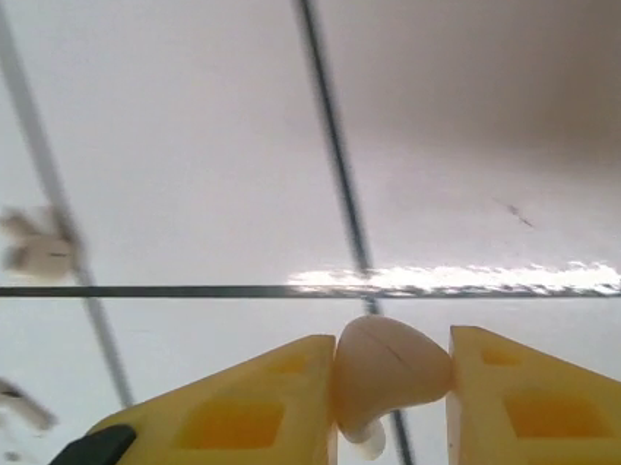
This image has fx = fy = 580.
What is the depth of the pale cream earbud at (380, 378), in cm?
8.5
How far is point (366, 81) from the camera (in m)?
0.131
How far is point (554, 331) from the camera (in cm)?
13.3
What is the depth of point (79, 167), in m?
0.171
